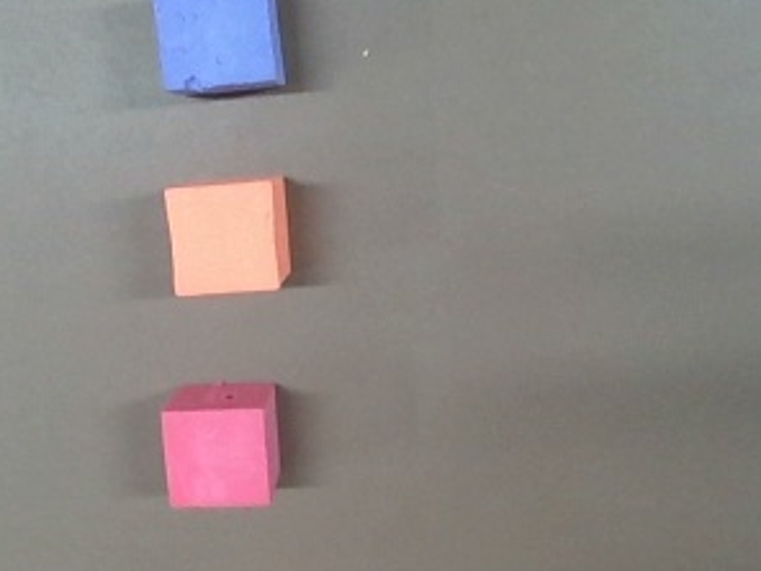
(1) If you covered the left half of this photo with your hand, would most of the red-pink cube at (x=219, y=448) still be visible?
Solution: no
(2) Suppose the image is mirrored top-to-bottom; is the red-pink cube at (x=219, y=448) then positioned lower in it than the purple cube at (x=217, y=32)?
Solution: no
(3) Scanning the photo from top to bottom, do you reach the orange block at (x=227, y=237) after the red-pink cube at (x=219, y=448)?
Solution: no
